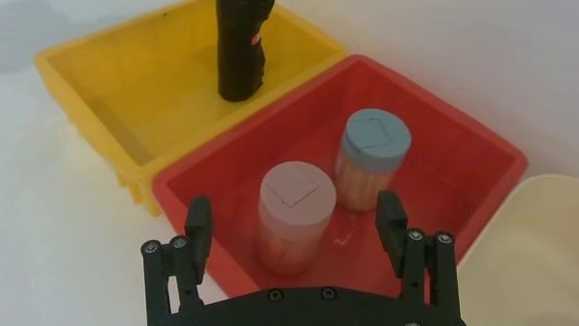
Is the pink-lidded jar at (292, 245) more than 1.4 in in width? Yes.
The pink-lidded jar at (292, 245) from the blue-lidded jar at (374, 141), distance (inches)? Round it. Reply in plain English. Looks like 4 in.
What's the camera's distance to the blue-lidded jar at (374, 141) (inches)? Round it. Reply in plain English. Estimated at 12 in.
